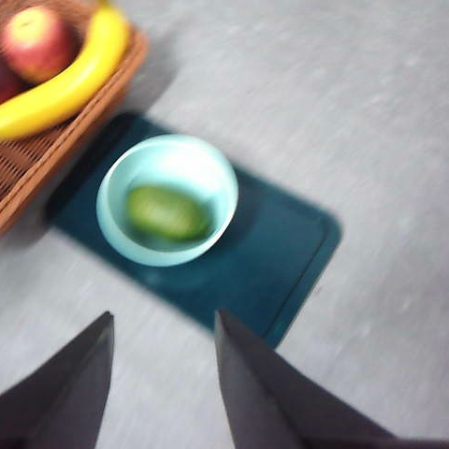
left or right: which way does the tray at (272, 253) go to reach the dull olive-green avocado?
Answer:
Left
To line up sideways with the pale teal ceramic bowl at (183, 163), should the gripper move to the left or to the right?
Answer:
Right
Is a 30 cm forward movement of the gripper going to overshoot the dull olive-green avocado with the fingertips? Reply YES or NO.
Answer:
YES
Where is the tray at (272, 253) vertically in the frame compared to the pale teal ceramic bowl at (183, 163), up or down?
Answer:
Down
If we drive the gripper forward 56 cm, do the fingertips stop short of the point where they'd be even with the tray at (272, 253)? Reply YES or NO.
Answer:
NO
